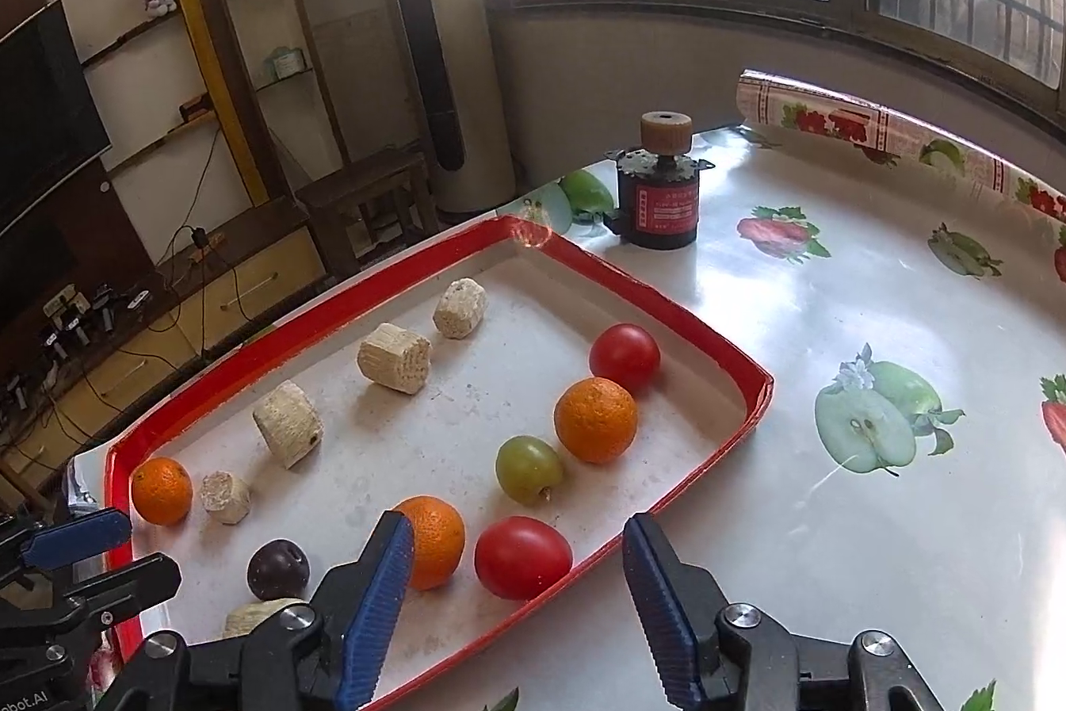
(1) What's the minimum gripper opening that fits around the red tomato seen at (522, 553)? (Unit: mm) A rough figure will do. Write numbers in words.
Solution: thirty-two millimetres
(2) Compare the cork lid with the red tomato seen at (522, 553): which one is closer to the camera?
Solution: the red tomato
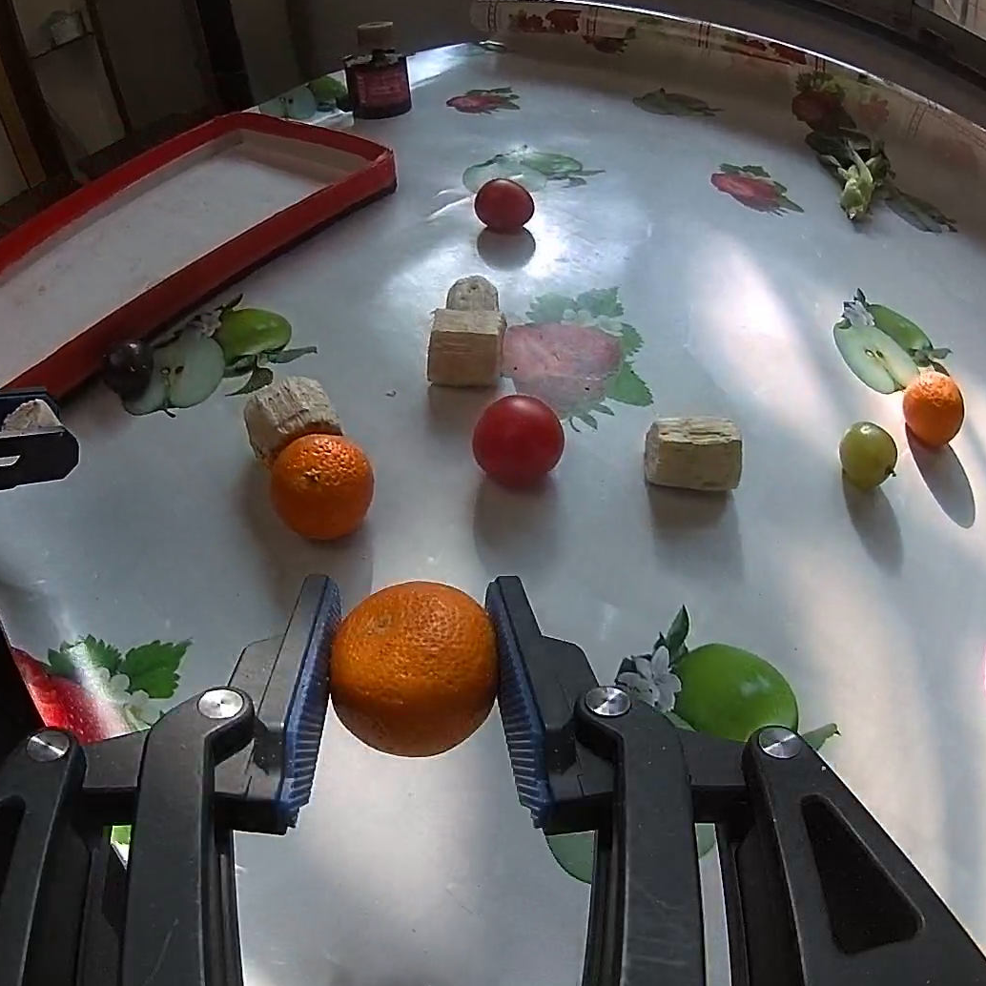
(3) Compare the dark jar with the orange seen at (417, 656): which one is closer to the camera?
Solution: the orange
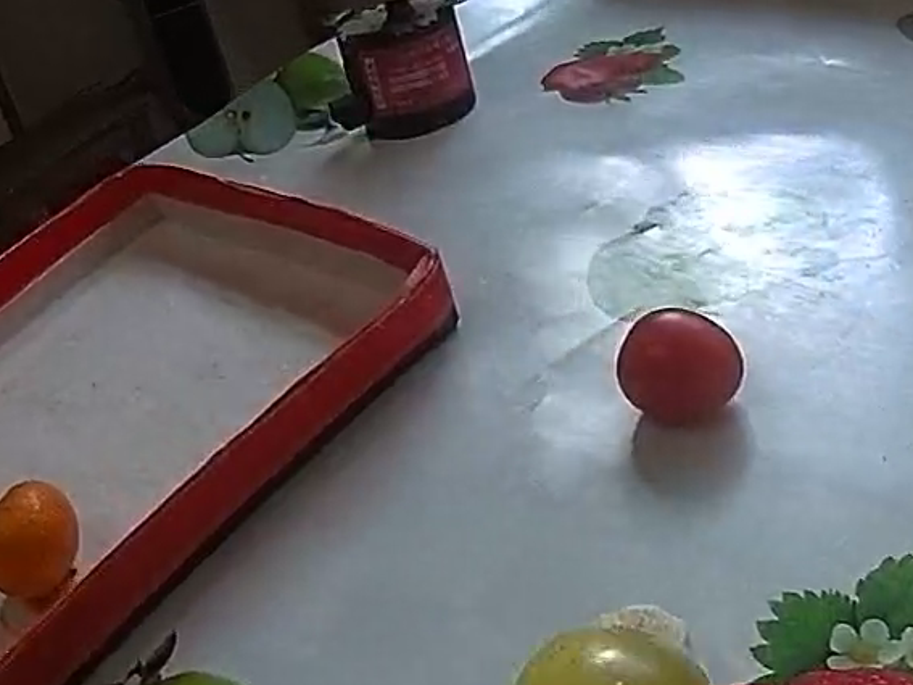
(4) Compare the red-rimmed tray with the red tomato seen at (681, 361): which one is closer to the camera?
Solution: the red tomato
